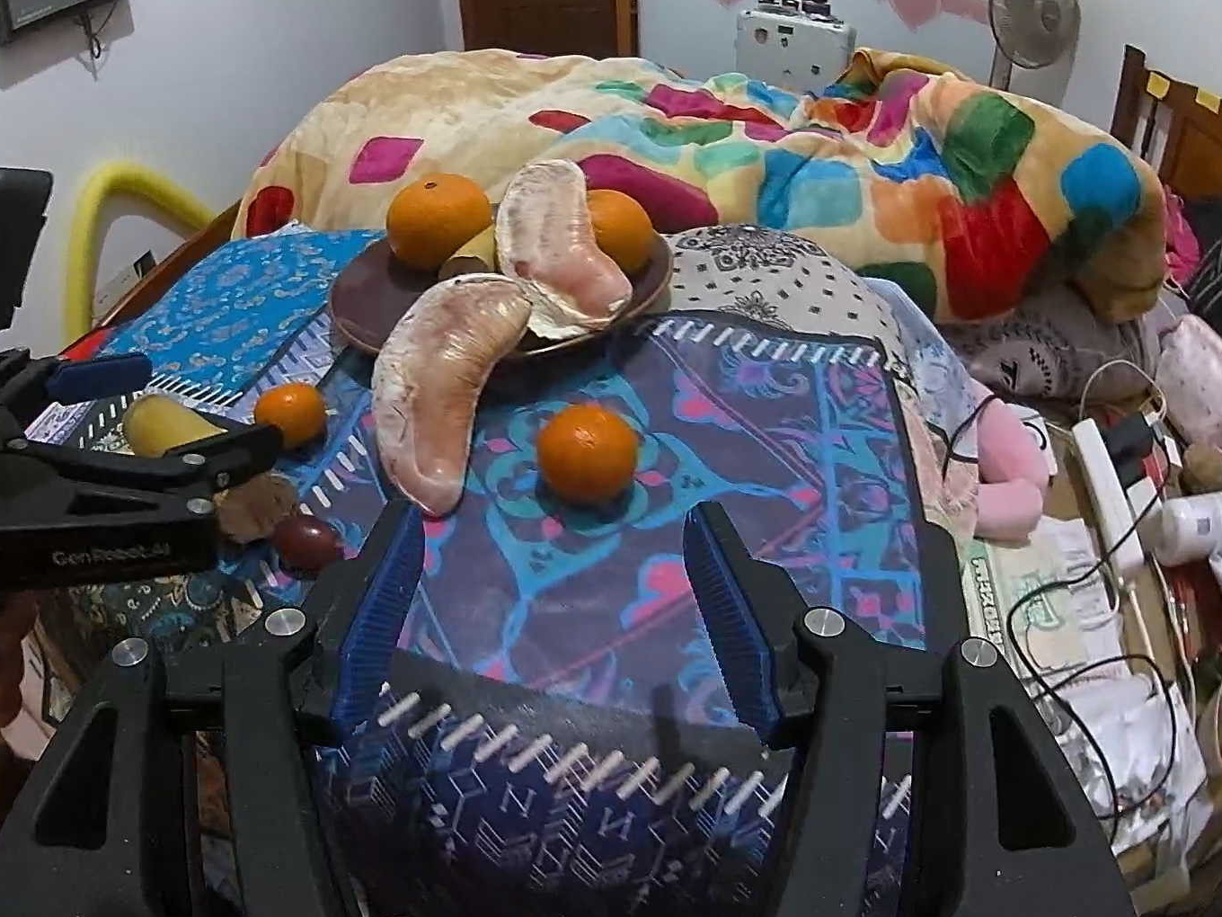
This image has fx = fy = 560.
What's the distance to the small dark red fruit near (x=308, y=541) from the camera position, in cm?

Approx. 17.6 centimeters

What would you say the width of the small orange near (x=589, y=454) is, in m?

Approx. 0.036 meters

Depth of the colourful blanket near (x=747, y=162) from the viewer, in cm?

Approx. 54.0 centimeters

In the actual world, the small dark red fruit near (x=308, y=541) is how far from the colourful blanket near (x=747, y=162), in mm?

Approx. 552 millimeters

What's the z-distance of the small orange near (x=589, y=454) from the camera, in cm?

Approx. 18.8 centimeters

